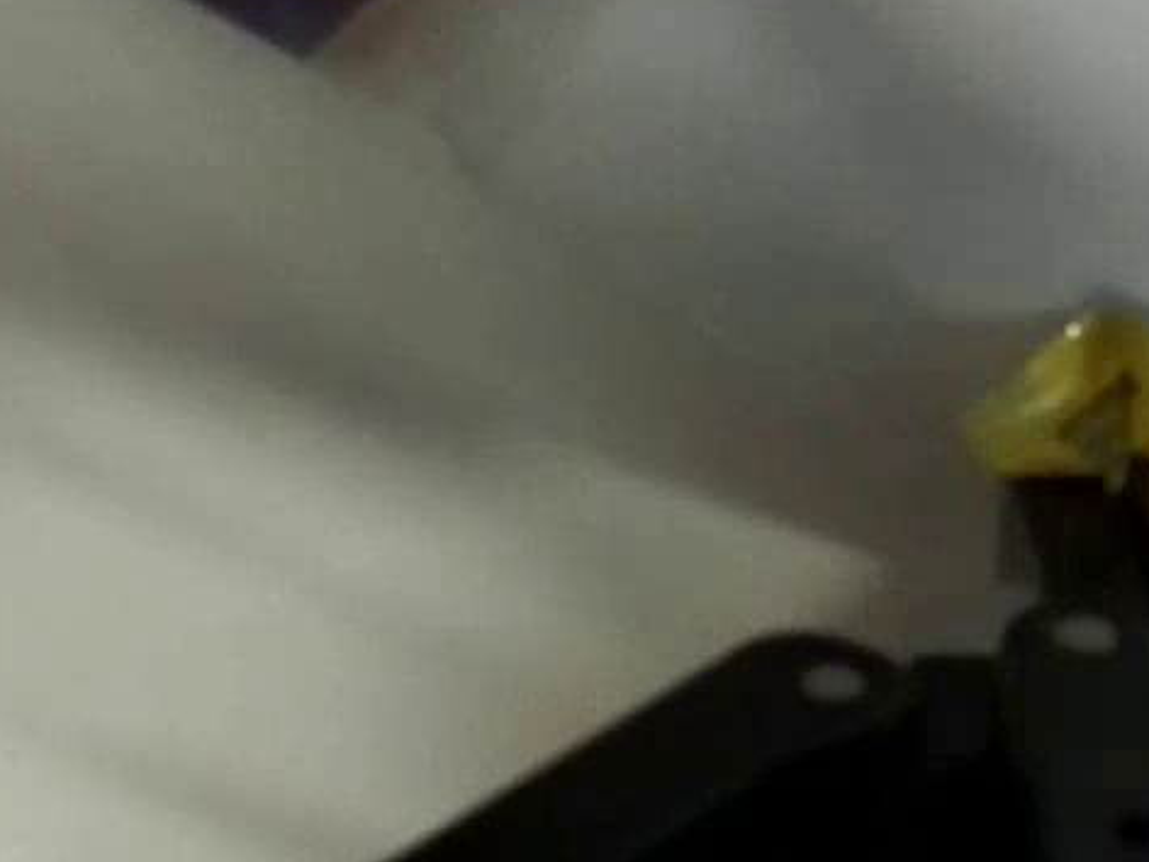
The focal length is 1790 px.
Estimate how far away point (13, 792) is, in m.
0.209
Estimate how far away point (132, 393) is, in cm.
16.9
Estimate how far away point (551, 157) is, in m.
0.150
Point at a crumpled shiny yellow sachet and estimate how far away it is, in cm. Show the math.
Position in the image: (1082, 390)
Edges: (1090, 308), (1133, 463)
Size in the image = √((1133 - 1090)² + (463 - 308)²) = 161 px
Real size ≈ 1.5 cm
Depth = focal length × real size / size in the image = 1790 × 1.5 / 161 = 16.7 cm
